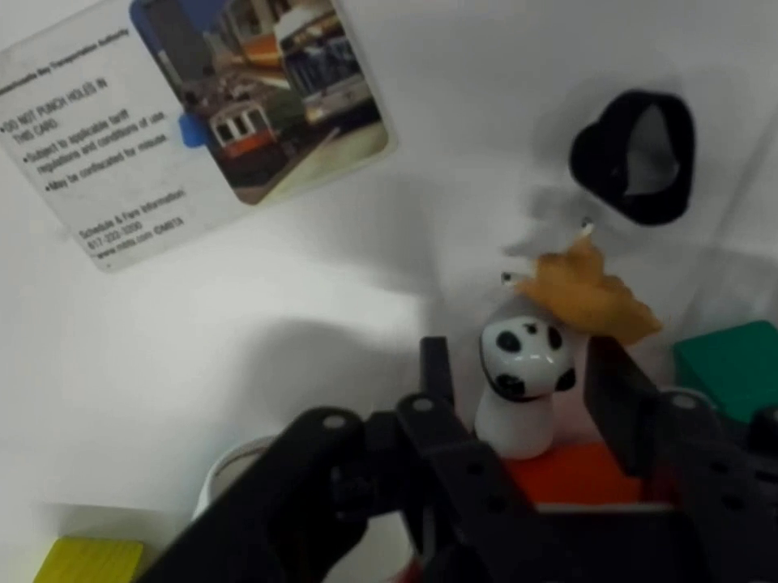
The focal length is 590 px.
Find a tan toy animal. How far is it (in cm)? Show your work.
Pixel: (588, 295)
Opposite edges: (545, 254), (615, 339)
Apparent size = sqrt((615 - 545)^2 + (339 - 254)^2) = 110 px
Real size: about 3.1 cm
Depth = focal length * real size / apparent size = 590 * 3.1 / 110 = 16.6 cm
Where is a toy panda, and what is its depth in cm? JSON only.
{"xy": [526, 360], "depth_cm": 15.8}
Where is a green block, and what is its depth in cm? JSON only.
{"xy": [750, 368], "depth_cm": 16.5}
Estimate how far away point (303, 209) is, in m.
0.153
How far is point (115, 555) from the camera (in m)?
0.205
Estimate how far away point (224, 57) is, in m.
0.133
